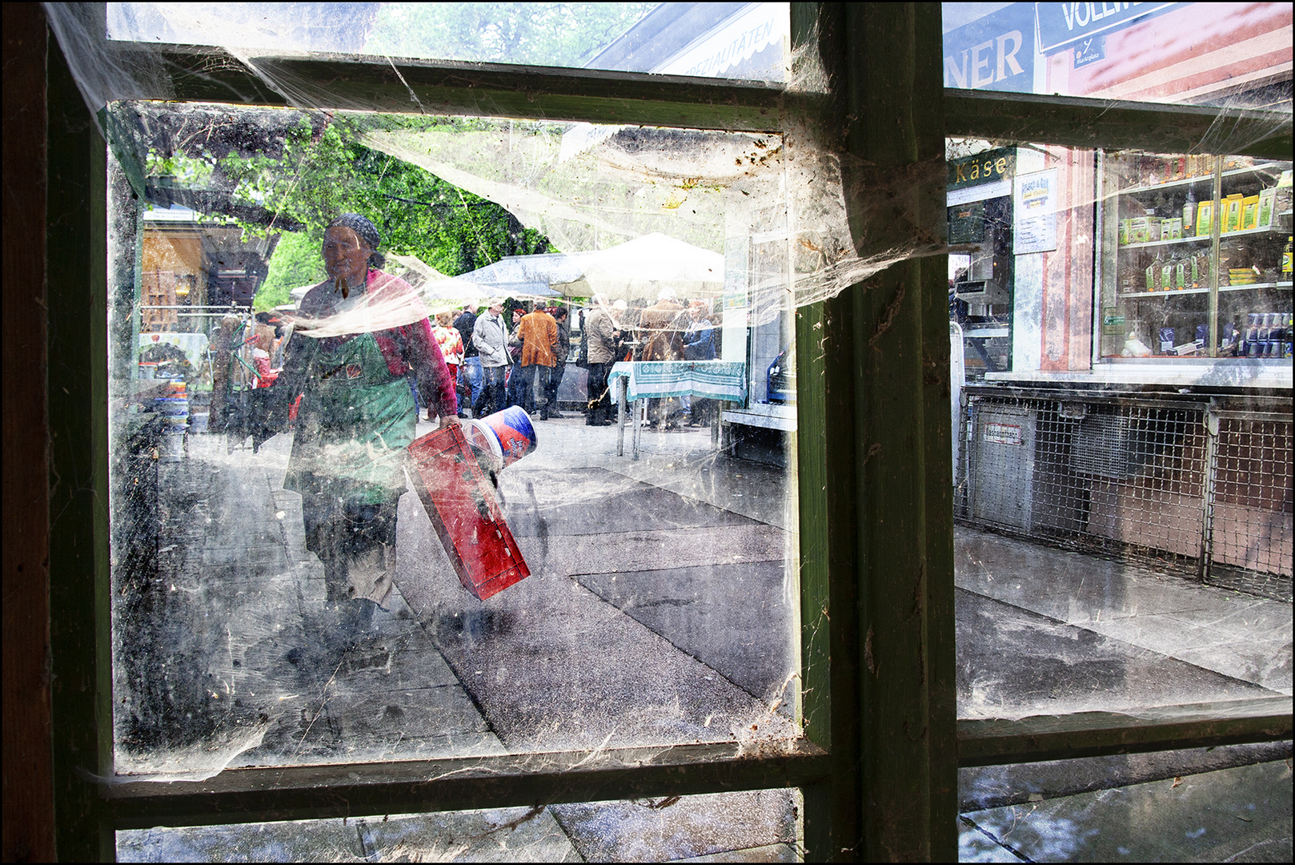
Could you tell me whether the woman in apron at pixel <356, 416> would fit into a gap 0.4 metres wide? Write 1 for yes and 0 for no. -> 0
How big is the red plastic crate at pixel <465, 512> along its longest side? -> 0.65 metres
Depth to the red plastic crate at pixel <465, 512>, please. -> 3.42 metres
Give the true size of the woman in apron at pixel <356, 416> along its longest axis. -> 1.54 metres
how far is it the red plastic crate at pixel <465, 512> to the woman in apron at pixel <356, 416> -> 0.53 metres
